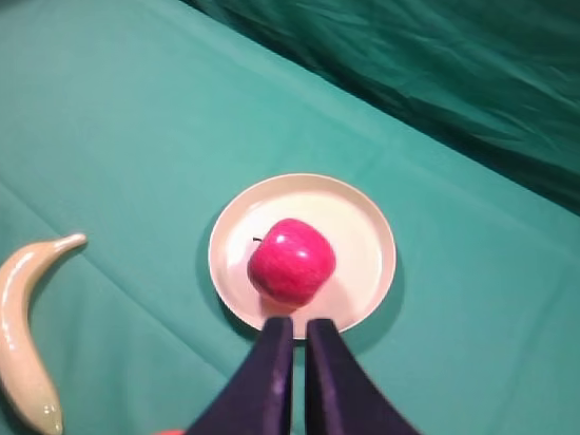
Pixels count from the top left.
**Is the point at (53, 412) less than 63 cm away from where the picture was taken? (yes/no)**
yes

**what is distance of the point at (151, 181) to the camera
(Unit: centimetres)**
That's 58.3 cm.

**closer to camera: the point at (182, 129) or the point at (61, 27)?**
It looks like the point at (182, 129) is nearer.

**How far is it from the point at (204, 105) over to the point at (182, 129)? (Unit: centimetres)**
approx 4.5 cm

